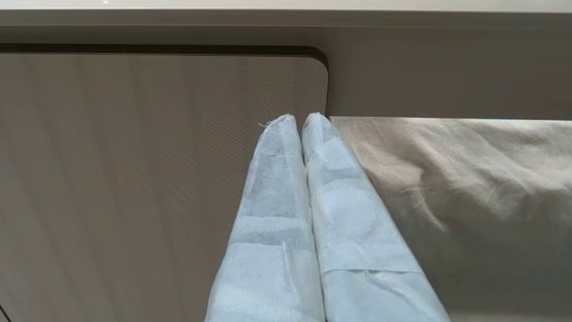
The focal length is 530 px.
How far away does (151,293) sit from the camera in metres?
0.65

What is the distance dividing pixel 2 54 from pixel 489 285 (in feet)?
2.22

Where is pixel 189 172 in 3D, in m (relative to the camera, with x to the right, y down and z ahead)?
(-0.092, 0.011, 0.496)

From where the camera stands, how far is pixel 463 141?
73.8 centimetres

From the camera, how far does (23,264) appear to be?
0.61m

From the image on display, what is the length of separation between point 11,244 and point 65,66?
27.5 cm

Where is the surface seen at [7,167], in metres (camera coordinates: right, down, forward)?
(-0.271, 0.006, 0.496)

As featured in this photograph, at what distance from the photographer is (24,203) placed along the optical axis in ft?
1.75

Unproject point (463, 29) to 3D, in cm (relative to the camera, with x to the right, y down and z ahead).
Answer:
(13.2, -9.8, 40.1)

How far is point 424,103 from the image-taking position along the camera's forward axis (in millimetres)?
458

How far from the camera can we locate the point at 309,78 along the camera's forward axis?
0.42 m

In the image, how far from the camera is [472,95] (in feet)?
1.48

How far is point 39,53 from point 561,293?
0.73 meters

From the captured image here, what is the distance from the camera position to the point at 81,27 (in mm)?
398

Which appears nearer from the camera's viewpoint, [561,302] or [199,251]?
[199,251]

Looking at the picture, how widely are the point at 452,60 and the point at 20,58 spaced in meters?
0.34

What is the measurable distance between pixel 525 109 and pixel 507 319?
16.18 inches

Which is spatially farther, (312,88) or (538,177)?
(538,177)

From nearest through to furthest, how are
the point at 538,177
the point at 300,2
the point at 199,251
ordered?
the point at 300,2 < the point at 199,251 < the point at 538,177

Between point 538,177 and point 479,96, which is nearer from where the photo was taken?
point 479,96

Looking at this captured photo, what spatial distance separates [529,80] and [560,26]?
51 mm

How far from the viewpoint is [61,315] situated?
27.30 inches

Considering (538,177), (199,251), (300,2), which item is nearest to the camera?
(300,2)
